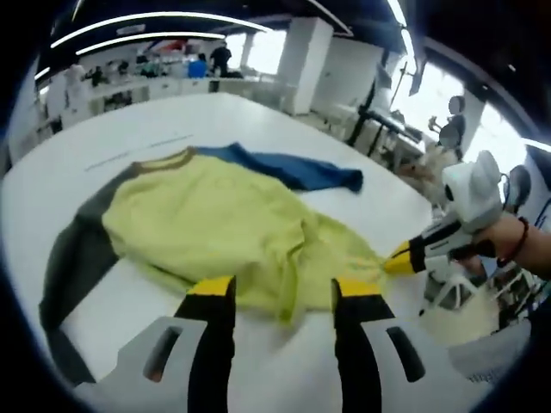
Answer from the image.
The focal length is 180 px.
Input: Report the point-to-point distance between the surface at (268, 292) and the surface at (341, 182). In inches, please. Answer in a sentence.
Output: My estimate is 10.6 in.
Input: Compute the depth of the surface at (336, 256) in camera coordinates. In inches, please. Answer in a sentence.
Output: It's roughly 8.4 in from the lens.
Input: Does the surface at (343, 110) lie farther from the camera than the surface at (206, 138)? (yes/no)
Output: yes
